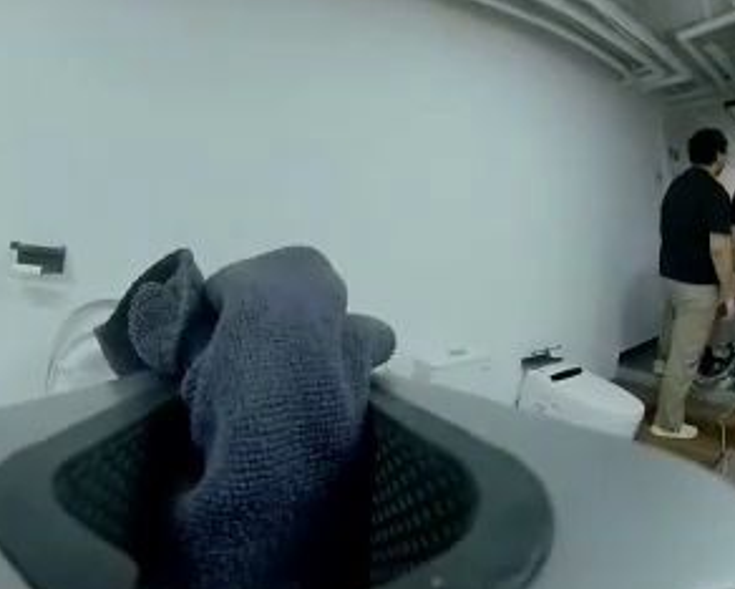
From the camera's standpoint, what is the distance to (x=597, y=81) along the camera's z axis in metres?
2.453

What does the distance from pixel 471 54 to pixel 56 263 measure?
213.0 cm

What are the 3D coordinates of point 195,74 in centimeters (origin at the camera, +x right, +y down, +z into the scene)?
(-60.5, -78.0, 110.8)

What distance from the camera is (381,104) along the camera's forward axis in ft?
5.011

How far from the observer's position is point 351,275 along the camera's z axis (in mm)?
1573

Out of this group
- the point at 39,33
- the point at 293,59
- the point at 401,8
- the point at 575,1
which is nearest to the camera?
the point at 39,33

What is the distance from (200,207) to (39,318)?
0.689 meters

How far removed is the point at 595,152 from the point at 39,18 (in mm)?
3238

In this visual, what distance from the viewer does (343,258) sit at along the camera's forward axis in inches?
60.73

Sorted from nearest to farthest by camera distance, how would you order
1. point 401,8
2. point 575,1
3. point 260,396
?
point 260,396
point 401,8
point 575,1

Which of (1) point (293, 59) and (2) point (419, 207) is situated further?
(2) point (419, 207)

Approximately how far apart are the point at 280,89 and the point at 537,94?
1638 millimetres

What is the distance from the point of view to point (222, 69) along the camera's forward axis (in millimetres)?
1155

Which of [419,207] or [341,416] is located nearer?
[341,416]

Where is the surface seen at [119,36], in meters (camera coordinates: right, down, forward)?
(-0.856, -0.883, 0.934)

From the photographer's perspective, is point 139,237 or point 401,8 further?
point 401,8

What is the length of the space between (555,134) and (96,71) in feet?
8.097

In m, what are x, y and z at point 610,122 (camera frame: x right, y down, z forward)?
(1.898, -1.156, 2.565)

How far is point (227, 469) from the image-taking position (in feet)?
0.258

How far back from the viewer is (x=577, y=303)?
97.72 inches

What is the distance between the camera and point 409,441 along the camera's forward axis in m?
0.087

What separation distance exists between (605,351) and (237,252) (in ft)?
8.907

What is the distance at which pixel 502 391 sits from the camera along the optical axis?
2.185 meters
